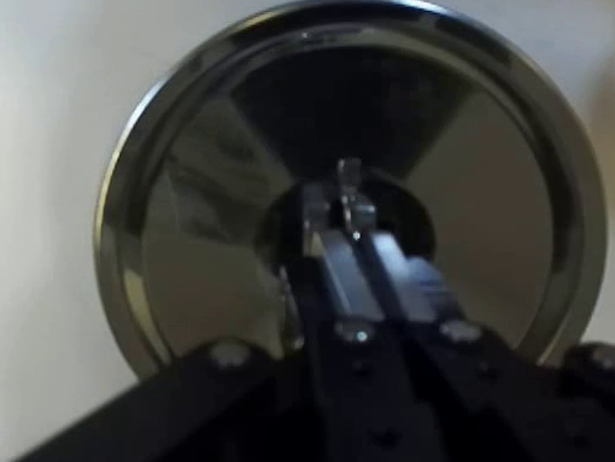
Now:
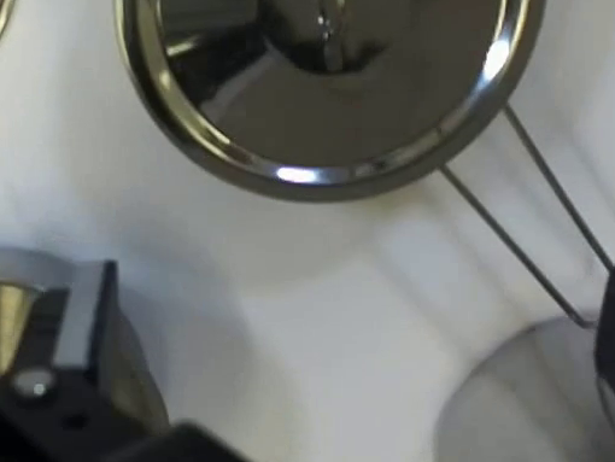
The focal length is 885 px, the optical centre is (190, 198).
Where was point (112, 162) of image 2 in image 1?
[80, 401]
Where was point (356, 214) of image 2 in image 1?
hidden
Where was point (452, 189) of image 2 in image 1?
hidden
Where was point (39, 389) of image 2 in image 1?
on the gripper
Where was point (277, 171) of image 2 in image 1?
hidden
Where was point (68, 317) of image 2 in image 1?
on the gripper
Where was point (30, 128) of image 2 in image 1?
out of view
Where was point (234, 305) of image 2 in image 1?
out of view
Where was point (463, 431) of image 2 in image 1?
out of view
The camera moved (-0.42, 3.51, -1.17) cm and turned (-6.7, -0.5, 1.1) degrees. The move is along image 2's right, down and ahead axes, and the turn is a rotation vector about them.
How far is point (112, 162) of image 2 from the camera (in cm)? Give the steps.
In image 1: (80, 401)
Lens distortion: small
Without the rotation = (80, 401) rotated by (6.7, 0.5, -1.1) degrees = (93, 296)
Parallax in y = 296 - 162 = 134 px
Pixels from centre = 296 - 198 = 98 px
Depth = (focal length · move down - pixels from centre · move ahead) / parallax = (885 · 3.51 - 98 · (-1.17)) / 134 = (3106.35 - (-114.66)) / 134 = 3221.01 / 134 = 24.0 cm
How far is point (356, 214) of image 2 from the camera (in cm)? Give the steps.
In image 1: hidden, so can't triangulate
Depth ≈ 24.4 cm
